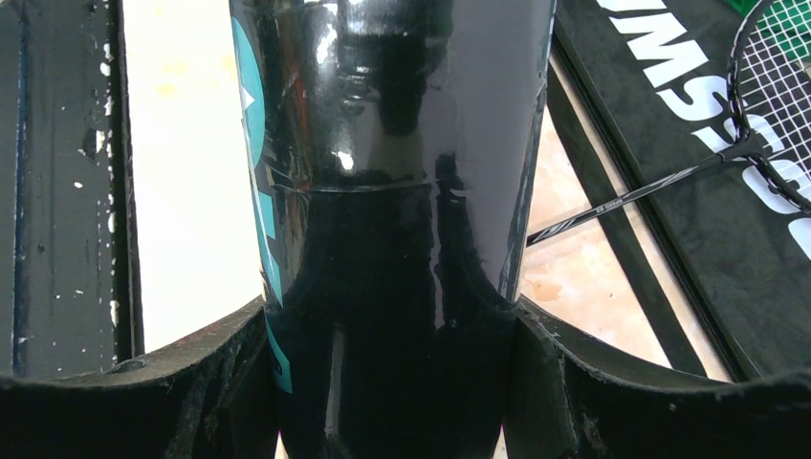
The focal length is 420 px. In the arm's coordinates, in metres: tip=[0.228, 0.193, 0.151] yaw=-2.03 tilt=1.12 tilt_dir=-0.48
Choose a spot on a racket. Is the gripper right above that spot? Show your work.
Racket: pixel (767, 76)
Spot straight below the gripper: (394, 289)
Offset right in the image ≈ 0.287 m
Offset up in the image ≈ 0.177 m
Image right, in the arm's axes = (cos(yaw), sin(yaw)) = (cos(-2.03), sin(-2.03)) = (-0.443, -0.896)
Image up, in the arm's axes = (-sin(yaw), cos(yaw)) = (0.896, -0.443)
Move = offset right × image right + offset up × image up = 0.287 × (-0.443, -0.896) + 0.177 × (0.896, -0.443) = (0.031, -0.336) m
New position = tip + move = (0.228, 0.193) + (0.031, -0.336) = (0.259, -0.143) m
Length of the move = √(0.031² + (-0.336)²) = 0.337 m
Lined up (within 0.02 m)? 0.337 ≥ 0.02, so no
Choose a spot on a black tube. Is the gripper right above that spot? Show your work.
Black tube: pixel (395, 85)
Spot straight below the gripper: (394, 289)
Offset right in the image ≈ -0.004 m
Offset up in the image ≈ 0.019 m
Image right, in the arm's axes = (cos(yaw), sin(yaw)) = (cos(-2.03), sin(-2.03)) = (-0.443, -0.896)
Image up, in the arm's axes = (-sin(yaw), cos(yaw)) = (0.896, -0.443)
Move = offset right × image right + offset up × image up = -0.004 × (-0.443, -0.896) + 0.019 × (0.896, -0.443) = (0.019, -0.005) m
New position = tip + move = (0.228, 0.193) + (0.019, -0.005) = (0.247, 0.188) m
Length of the move = √(0.019² + (-0.005)²) = 0.01965 m
Lined up (within 0.02 m)? 0.01965 < 0.02, so yes
